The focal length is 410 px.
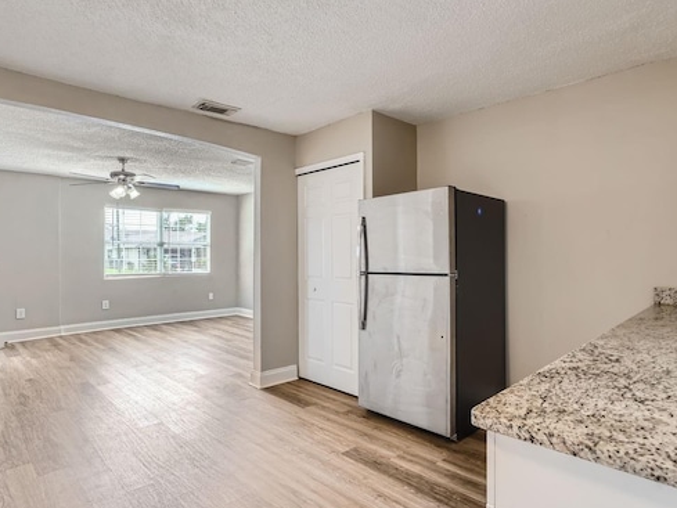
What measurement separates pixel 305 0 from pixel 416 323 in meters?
2.01

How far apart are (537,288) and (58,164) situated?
5875 mm

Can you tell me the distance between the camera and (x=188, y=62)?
2601 millimetres

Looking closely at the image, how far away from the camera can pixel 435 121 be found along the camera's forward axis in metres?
3.59

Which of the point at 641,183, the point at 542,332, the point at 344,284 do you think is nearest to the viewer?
the point at 641,183

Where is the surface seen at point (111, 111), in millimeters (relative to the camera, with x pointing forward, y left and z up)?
(3130, 1684, 1064)

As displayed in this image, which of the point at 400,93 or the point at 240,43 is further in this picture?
the point at 400,93

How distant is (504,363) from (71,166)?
5.85 meters

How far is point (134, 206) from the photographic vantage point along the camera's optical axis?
23.7 ft

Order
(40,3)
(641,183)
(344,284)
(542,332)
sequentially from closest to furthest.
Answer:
(40,3)
(641,183)
(542,332)
(344,284)

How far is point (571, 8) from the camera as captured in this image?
192 cm

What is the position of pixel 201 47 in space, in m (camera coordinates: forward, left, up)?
(2.40, 0.79, 1.19)

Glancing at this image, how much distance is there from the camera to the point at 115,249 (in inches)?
277

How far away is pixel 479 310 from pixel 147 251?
630 centimetres

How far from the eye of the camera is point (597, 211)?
2.66 m

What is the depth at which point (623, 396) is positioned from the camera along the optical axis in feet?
2.79

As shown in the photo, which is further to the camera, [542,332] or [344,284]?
[344,284]

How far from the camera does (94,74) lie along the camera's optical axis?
277 centimetres

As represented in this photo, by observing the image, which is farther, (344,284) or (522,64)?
(344,284)

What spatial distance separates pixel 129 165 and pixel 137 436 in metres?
3.89

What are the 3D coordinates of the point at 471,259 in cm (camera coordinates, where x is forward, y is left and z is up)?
(279, -92, -4)

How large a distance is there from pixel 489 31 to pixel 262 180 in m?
2.43

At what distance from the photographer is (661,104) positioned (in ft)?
7.88
